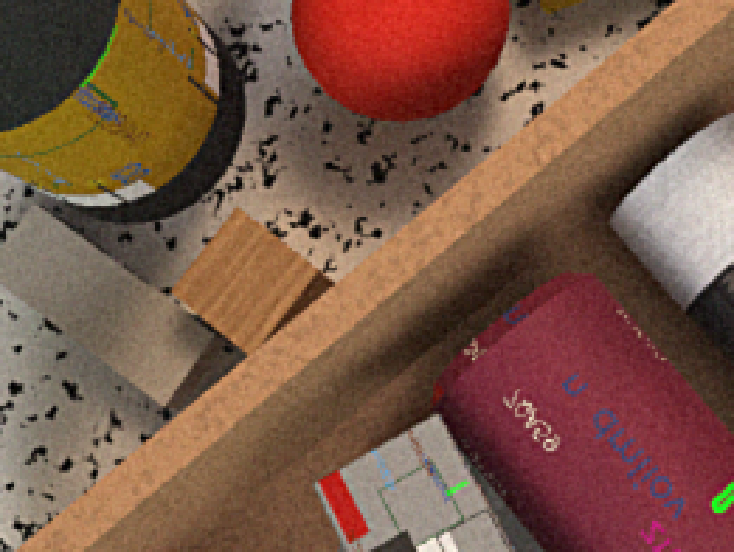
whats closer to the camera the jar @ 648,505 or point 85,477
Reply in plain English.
Of the two, the jar @ 648,505 and point 85,477, the one nearest the camera is the jar @ 648,505.

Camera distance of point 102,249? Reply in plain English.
From the lens, point 102,249 is about 0.688 m away.

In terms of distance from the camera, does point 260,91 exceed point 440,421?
yes

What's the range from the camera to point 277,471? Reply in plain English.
Point 277,471 appears at a camera distance of 0.656 m.

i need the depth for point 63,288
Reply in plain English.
The estimated depth of point 63,288 from the camera is 0.672 m.

